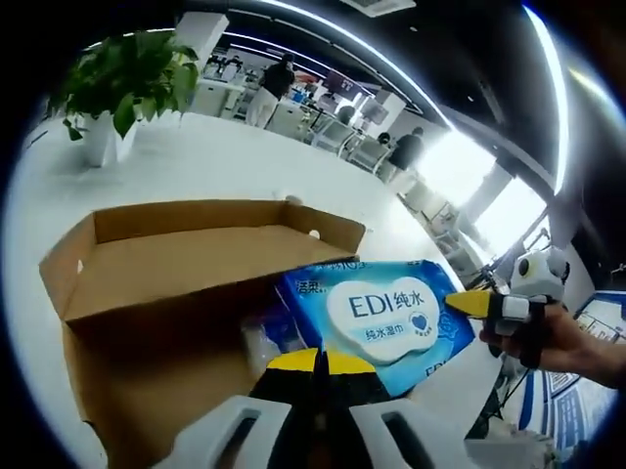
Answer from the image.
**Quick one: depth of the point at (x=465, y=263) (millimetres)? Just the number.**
1884

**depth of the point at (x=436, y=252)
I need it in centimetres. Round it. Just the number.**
76

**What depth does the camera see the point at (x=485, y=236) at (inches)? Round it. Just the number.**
122

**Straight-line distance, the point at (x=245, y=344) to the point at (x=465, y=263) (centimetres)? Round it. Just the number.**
238

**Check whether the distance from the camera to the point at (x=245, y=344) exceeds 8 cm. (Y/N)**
Y

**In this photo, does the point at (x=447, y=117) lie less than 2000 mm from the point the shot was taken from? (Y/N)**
N

